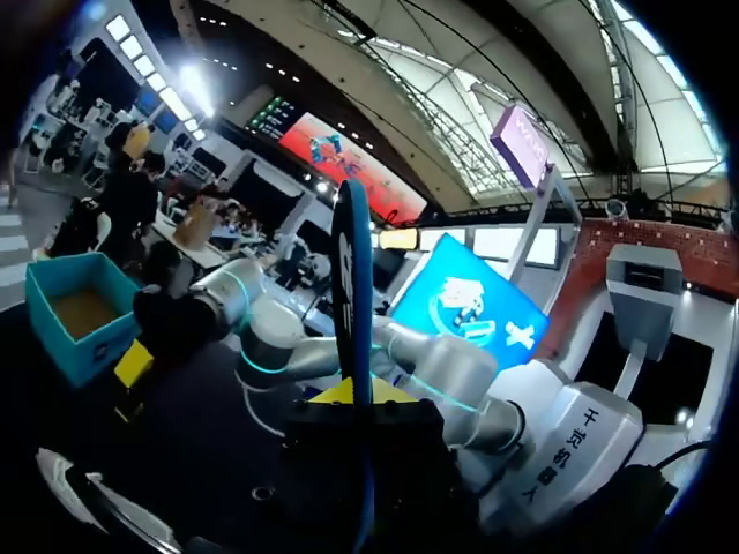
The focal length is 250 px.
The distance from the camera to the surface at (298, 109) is 5.72 m.
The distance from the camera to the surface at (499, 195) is 4.90 m.
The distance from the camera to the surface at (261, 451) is 0.51 m.
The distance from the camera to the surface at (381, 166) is 6.58 m.
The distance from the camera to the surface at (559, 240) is 2.19 m.
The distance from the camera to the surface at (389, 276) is 6.09 m.
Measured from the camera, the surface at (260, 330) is 0.37 m away.
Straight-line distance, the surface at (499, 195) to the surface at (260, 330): 5.99 m.
